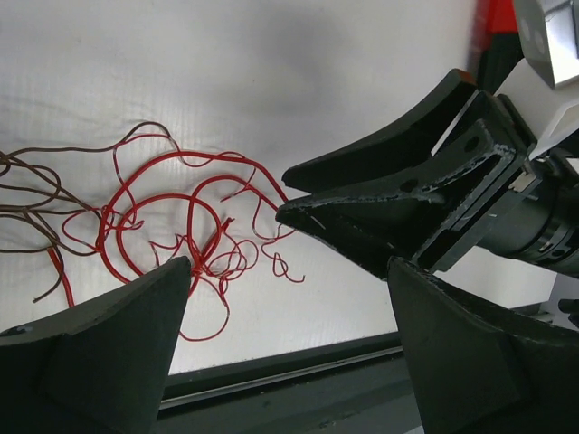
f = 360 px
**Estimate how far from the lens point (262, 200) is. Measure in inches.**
11.4 in.

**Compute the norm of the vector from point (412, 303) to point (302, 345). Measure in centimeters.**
25.9 cm.

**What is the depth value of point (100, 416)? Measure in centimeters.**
8.0 cm.

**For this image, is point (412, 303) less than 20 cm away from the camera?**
Yes.

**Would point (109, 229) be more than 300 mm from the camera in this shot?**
No.

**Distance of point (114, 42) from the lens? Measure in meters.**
0.207 m.

